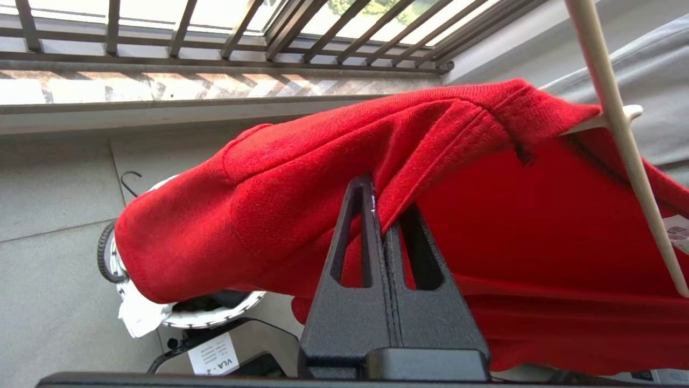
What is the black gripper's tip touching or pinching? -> The red cloth
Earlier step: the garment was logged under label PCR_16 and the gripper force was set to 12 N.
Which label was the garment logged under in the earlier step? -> The garment was logged under label PCR_16.
Guess how far pixel (x=81, y=21) is from the lens. (in millimeters) Leave out the unit. -> 722
Quick one: depth of pixel (x=380, y=58)? (in millimeters) Leave out the unit. -> 1280
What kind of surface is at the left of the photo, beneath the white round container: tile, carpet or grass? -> Tile
How far back from the lens is the basket at (x=215, y=314)? (in millimeters) Leave out the unit. -> 839
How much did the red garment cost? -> The photo doesn't show what the red garment cost, so I can't tell.
